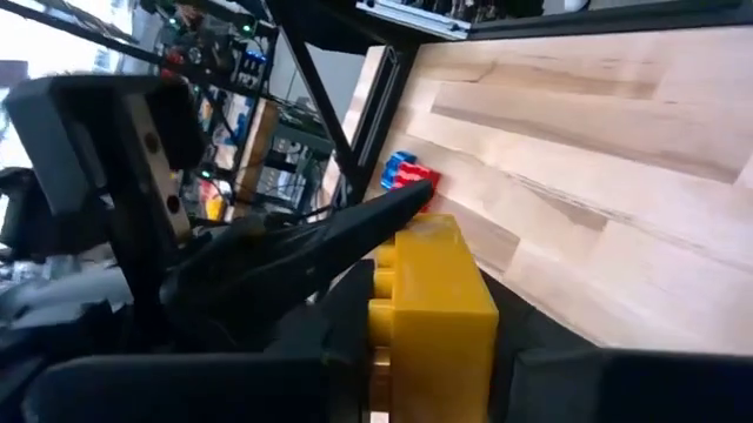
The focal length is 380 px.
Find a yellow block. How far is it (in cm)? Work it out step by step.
Position in the image: (440, 328)
Endpoints: (370, 319), (498, 319)
Size in pixels = 498 - 370 = 128 px
Actual size: about 2.3 cm
Depth = focal length * actual size / size in pixels = 380 * 2.3 / 128 = 6.8 cm
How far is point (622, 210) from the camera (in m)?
0.27
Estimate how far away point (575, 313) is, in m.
0.28
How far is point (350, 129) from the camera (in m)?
0.69
